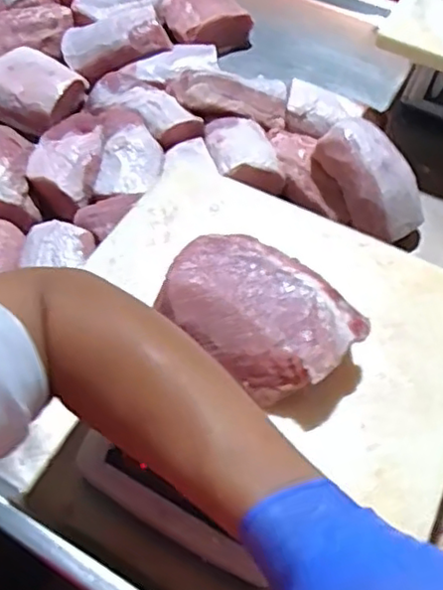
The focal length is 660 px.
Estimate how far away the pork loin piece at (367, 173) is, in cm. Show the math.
Edge pixels: (338, 121), (403, 239)
True size ≈ 18.6 cm
Size in pixels = √((403 − 338)² + (239 − 121)²) = 135 px
Depth = focal length × true size ÷ size in pixels = 660 × 18.6 ÷ 135 = 90.9 cm
